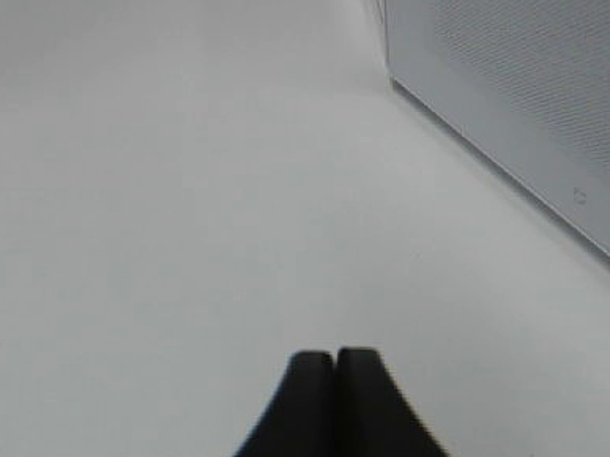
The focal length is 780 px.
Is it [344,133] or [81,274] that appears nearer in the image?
[81,274]

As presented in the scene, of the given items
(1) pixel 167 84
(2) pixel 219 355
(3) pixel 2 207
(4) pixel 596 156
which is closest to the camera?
(4) pixel 596 156

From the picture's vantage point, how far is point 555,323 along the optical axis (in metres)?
0.412

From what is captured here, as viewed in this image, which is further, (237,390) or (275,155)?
(275,155)

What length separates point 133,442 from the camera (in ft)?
1.306

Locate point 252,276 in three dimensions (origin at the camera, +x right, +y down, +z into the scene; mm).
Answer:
(-30, 28, 455)

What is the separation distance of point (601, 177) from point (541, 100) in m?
0.050

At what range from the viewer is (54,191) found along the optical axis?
0.519 m

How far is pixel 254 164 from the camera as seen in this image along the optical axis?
0.514 meters

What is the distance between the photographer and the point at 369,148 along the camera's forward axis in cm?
51.1

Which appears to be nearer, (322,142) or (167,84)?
(322,142)

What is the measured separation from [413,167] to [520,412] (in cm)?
17.5

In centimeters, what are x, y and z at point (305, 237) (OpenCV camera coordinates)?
(0.0, 0.5, 47.0)

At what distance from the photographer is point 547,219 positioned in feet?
1.498

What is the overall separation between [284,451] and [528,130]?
372 millimetres

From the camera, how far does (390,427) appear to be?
0.302 feet

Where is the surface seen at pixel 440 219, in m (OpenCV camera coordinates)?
(0.082, -0.005, 0.466)

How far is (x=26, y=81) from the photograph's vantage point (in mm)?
599

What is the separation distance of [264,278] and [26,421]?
14.5 cm

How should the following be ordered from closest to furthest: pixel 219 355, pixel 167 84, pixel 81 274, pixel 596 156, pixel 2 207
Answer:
pixel 596 156, pixel 219 355, pixel 81 274, pixel 2 207, pixel 167 84

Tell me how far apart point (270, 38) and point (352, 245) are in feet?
0.712

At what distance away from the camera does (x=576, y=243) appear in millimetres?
443

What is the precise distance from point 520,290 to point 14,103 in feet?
1.276
